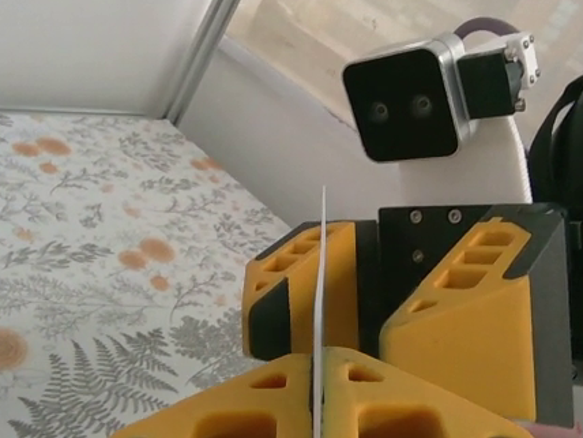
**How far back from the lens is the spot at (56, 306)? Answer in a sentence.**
The distance between the lens and the spot at (56, 306) is 46.4 cm.

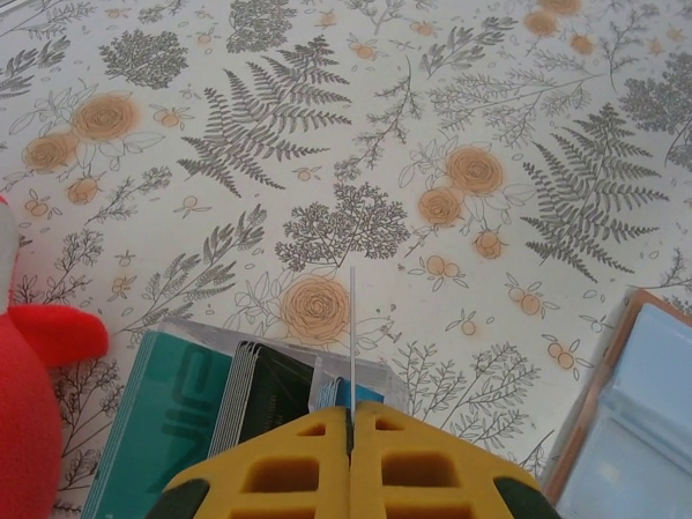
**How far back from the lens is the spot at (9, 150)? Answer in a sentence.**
The distance between the lens and the spot at (9, 150) is 28.3 cm.

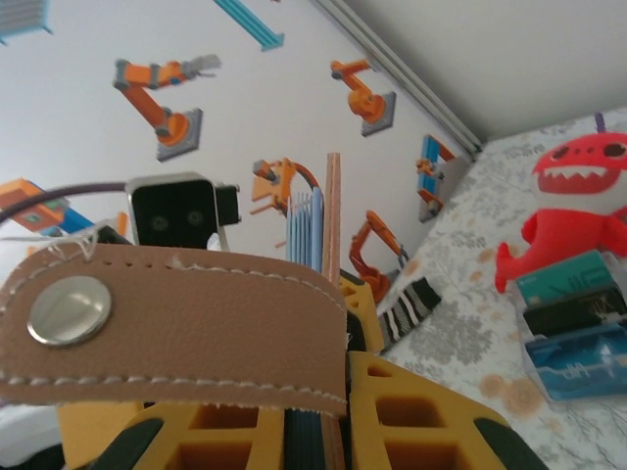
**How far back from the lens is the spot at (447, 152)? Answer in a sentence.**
The distance between the lens and the spot at (447, 152) is 90.5 cm.

